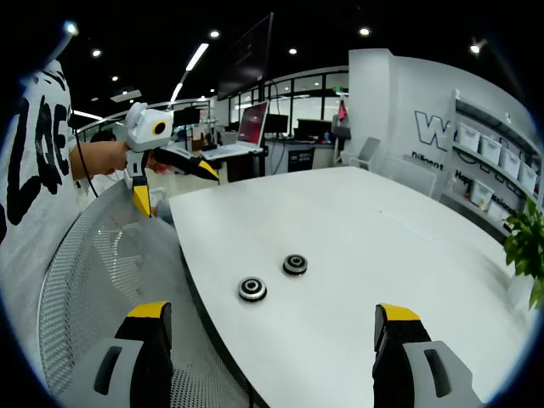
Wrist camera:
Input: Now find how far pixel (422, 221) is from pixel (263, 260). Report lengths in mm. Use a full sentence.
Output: The vector from pixel (263, 260) to pixel (422, 221) has a length of 601 millimetres.
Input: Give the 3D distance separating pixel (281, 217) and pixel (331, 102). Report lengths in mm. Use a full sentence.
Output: Measured point to point, pixel (281, 217) and pixel (331, 102) are 3454 millimetres apart.
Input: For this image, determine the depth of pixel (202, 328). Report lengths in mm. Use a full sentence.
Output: The camera is separated from pixel (202, 328) by 199 millimetres.
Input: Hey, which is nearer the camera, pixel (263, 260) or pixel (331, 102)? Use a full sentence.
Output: Of pixel (263, 260) and pixel (331, 102), the shallower in depth is pixel (263, 260).
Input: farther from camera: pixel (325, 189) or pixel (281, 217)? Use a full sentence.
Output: Of pixel (325, 189) and pixel (281, 217), the one sitting further away is pixel (325, 189).
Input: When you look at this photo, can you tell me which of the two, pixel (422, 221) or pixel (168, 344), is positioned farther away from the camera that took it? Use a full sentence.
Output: Seen from the camera, of pixel (422, 221) and pixel (168, 344) the further one is pixel (422, 221).
